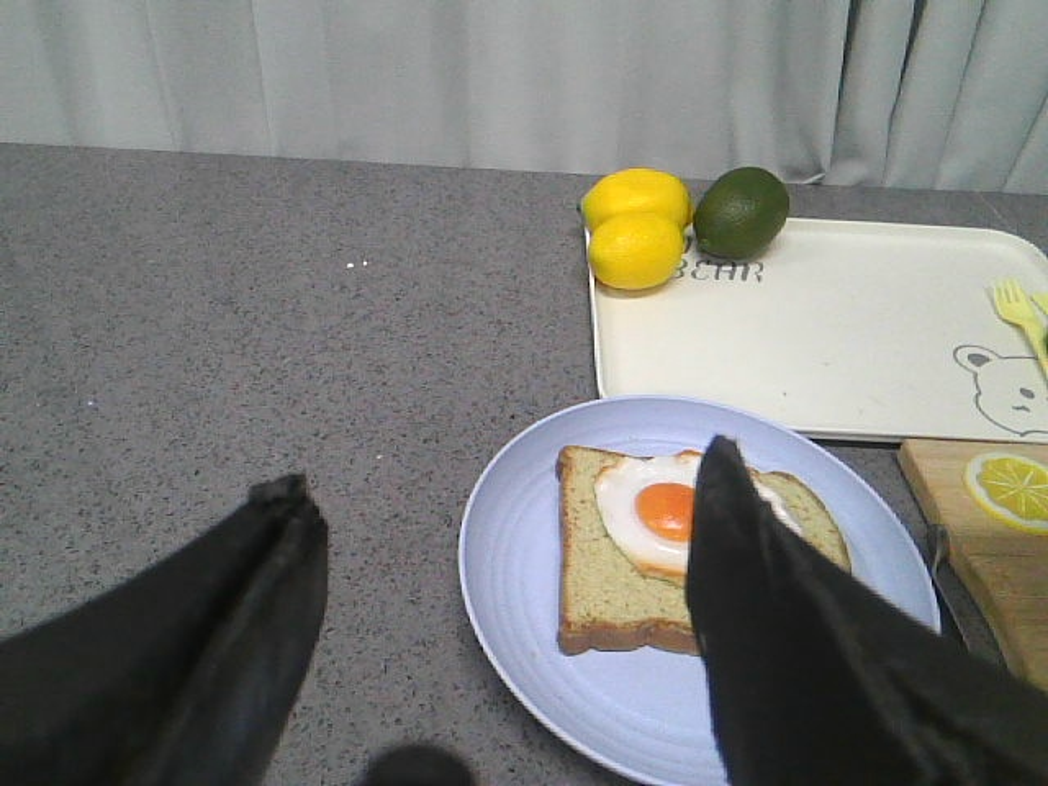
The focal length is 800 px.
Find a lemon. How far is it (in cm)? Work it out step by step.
Pixel: (634, 246)
Opposite edges: (588, 251), (682, 251)
Apparent size = 682 - 588 = 94 px
Physical size ≈ 6.9 cm
Depth = focal length * physical size / apparent size = 800 * 6.9 / 94 = 58.7 cm
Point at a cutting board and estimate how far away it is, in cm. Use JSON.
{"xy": [999, 560], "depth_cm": 40.9}
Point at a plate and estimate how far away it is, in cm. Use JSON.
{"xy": [631, 711], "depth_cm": 35.5}
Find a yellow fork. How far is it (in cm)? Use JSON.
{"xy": [1012, 307], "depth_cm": 60.8}
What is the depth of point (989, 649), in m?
0.383
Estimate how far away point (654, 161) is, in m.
0.766
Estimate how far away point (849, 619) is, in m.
0.080
